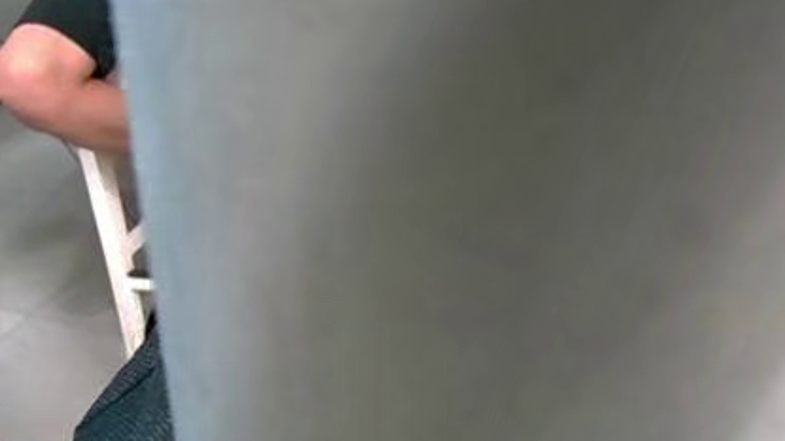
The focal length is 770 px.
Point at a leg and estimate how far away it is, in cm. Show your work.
Pixel: (44, 82)
Endpoints: (42, 130), (92, 59)
Apparent size = √((92 − 42)² + (130 − 59)²) = 87 px
True size ≈ 11.0 cm
Distance = focal length × true size / apparent size = 770 × 11.0 / 87 = 97.4 cm
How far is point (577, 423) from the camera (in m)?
0.050
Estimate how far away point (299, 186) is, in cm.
4.7
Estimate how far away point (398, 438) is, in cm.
5.2
